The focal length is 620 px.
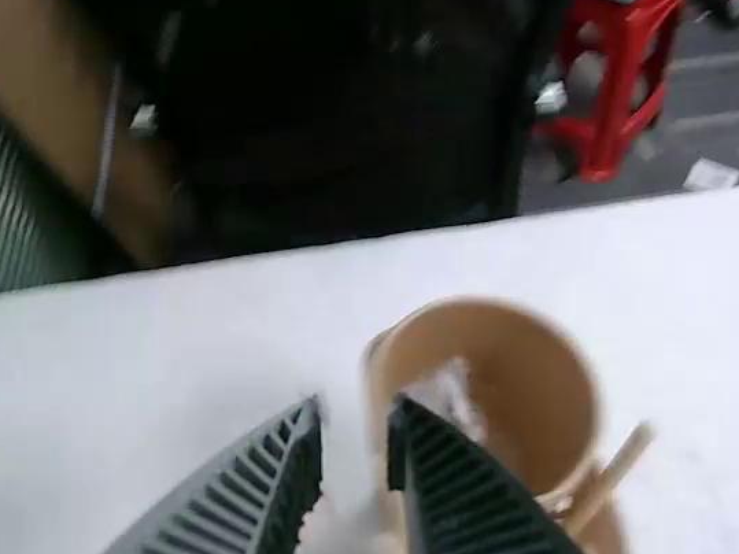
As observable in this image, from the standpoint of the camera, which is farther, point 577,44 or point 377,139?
point 577,44

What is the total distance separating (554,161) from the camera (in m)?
1.65

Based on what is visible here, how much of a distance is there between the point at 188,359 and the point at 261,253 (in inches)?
18.94

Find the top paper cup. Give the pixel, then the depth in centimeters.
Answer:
(521, 391), 25.7 centimeters

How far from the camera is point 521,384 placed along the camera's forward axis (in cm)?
25.7

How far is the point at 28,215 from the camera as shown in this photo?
3.679 feet

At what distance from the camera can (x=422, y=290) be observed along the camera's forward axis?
1.504ft

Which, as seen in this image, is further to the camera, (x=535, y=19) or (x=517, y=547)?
(x=535, y=19)

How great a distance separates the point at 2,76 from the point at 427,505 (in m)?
1.16

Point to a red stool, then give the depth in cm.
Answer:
(624, 61), 138.0 cm

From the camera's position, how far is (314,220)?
861 millimetres

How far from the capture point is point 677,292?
0.45 m

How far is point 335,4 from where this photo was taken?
24.18 inches

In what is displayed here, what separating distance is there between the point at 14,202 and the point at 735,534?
1.15 metres

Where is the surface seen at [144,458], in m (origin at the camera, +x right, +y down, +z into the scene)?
(-0.144, 0.116, 0.391)

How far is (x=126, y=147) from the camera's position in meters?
1.41

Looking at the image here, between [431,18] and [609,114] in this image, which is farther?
[609,114]

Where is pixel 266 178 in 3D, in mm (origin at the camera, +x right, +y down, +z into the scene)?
(-134, -127, 807)

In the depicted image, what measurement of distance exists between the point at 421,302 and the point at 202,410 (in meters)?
0.17
